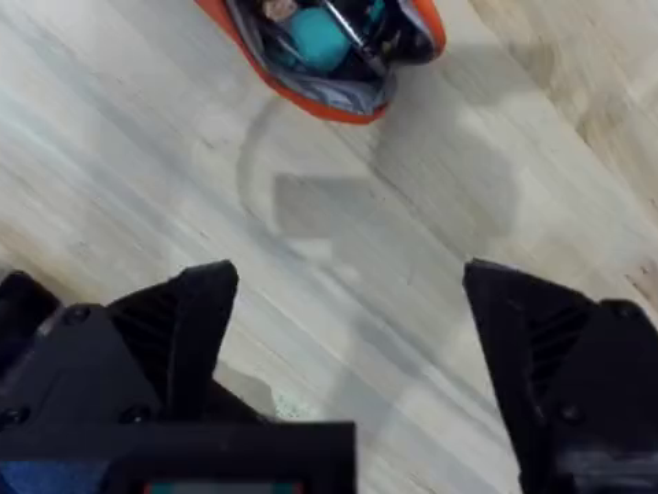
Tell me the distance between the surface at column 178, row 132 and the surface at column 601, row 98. 0.328 m
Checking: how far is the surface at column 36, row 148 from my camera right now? 0.403 m
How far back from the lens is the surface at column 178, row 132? 0.395 m
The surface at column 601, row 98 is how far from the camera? 0.377 m
